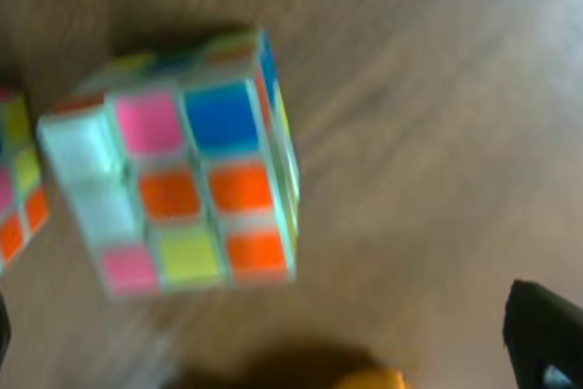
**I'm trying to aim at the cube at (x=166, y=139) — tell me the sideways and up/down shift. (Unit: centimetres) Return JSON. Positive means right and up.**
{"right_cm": -1.9, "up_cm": 2.0}

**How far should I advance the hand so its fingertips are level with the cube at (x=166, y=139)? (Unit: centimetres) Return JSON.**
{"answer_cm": 3.5}

